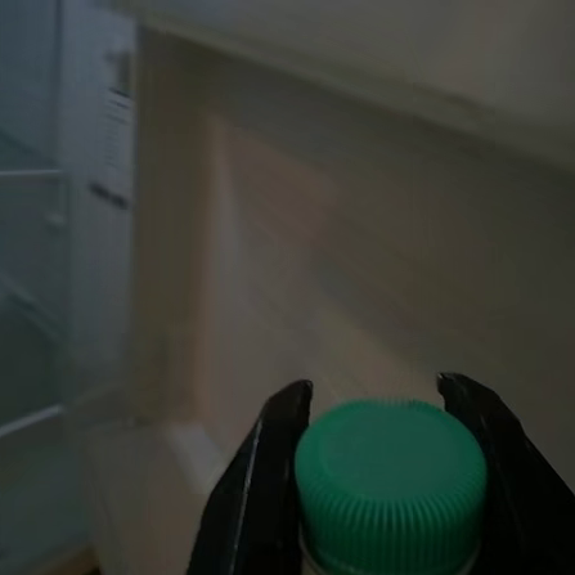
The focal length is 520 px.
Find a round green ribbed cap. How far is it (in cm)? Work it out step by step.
Location: (391, 472)
Edge pixels: (300, 497), (483, 497)
Size in pixels = 483 − 300 = 183 px
Real size ≈ 2.4 cm
Distance from the camera = focal length × real size / size in pixels = 520 × 2.4 / 183 = 6.8 cm
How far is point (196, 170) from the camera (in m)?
0.371
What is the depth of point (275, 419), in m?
0.085
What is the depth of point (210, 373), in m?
0.417
